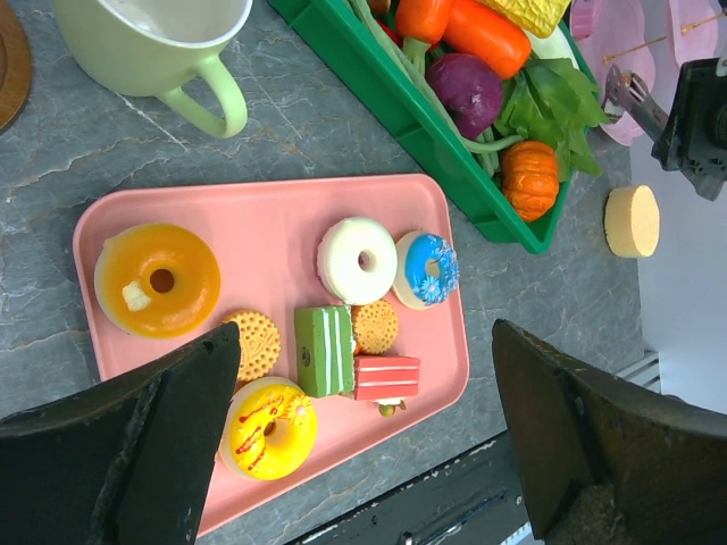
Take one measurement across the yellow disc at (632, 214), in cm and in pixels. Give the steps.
Real span ≈ 10.5 cm
Edge pixels: (632, 186), (632, 258)
Span in the image = 258 − 186 = 72 px
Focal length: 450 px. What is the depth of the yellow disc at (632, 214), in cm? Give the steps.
Distance = focal length × real span / span in the image = 450 × 10.5 / 72 = 65.6 cm
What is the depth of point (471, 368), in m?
0.466
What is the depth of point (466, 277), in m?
0.464
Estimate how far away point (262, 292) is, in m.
0.322
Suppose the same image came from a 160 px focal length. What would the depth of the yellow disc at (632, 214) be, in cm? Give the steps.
Distance = focal length × real span / span in the image = 160 × 10.5 / 72 = 23.3 cm
